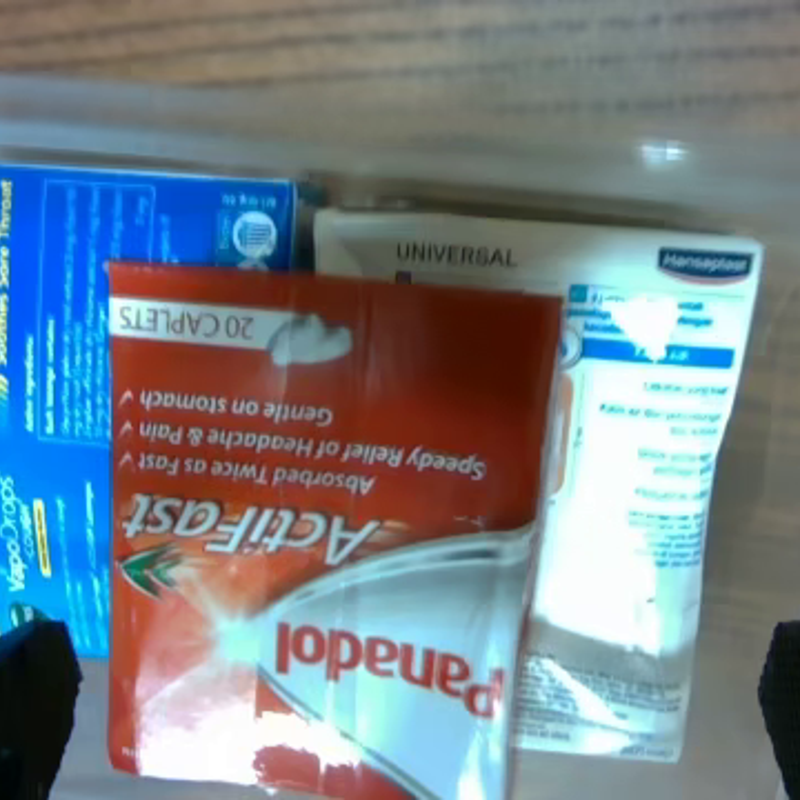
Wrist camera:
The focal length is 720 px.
Q1. From the viewpoint of the camera, is the red packet to the right or left of the blue box near (27, 225)?
A) right
B) left
A1. A) right

Q2. In this photo, which way must the blue box near (27, 225) travel vertically to reach the red packet: up or down?
A) down
B) up
A2. A) down

